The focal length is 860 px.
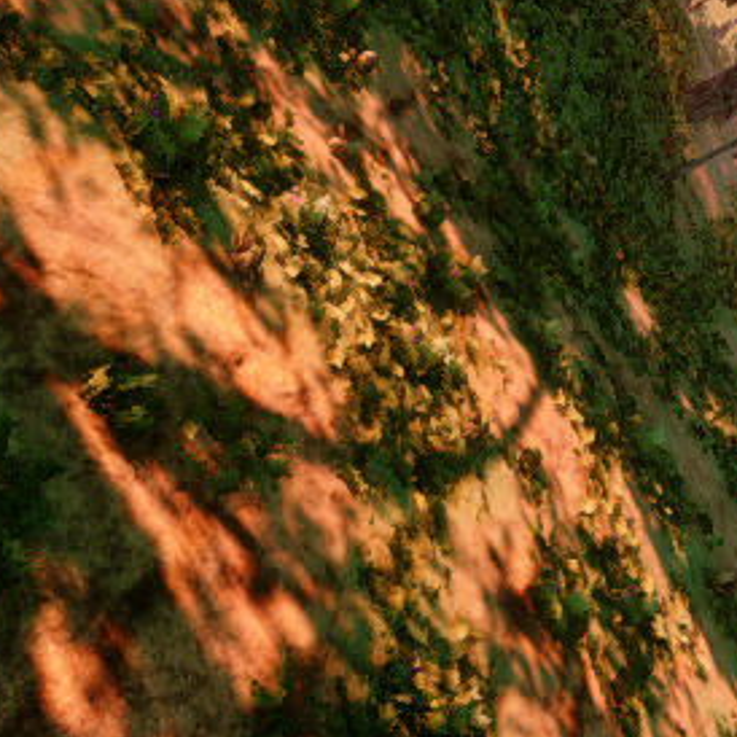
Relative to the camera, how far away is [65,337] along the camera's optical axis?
5.20 metres

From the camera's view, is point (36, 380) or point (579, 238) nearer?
point (36, 380)

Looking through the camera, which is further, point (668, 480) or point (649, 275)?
point (649, 275)

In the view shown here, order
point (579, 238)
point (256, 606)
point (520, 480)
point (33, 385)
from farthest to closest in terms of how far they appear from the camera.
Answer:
point (579, 238) > point (520, 480) > point (256, 606) > point (33, 385)

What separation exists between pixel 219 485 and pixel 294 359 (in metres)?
1.61

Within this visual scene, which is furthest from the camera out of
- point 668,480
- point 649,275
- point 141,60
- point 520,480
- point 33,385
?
point 649,275

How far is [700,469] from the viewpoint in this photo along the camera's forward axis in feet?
47.8

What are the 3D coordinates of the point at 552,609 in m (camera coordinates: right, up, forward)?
(1.67, -2.16, 8.05)

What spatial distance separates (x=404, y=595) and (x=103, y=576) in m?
2.61

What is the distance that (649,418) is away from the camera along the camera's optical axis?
13.5m

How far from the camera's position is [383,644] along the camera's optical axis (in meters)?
6.29

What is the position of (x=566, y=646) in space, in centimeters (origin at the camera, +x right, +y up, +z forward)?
(182, -254, 820)

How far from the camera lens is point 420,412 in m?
8.09

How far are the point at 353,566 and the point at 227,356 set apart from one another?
179 cm

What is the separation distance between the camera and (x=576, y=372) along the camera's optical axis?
1154cm

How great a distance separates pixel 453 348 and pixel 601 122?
39.3ft

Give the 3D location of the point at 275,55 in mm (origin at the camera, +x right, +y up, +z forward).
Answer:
(-1025, 3472, 9254)

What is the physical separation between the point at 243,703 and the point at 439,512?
2.86 metres

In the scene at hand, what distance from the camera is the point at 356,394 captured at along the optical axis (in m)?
7.37

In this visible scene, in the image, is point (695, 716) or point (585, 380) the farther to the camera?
point (585, 380)

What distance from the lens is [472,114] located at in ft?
44.4

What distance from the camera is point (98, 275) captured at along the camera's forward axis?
222 inches

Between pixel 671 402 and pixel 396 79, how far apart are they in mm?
7412
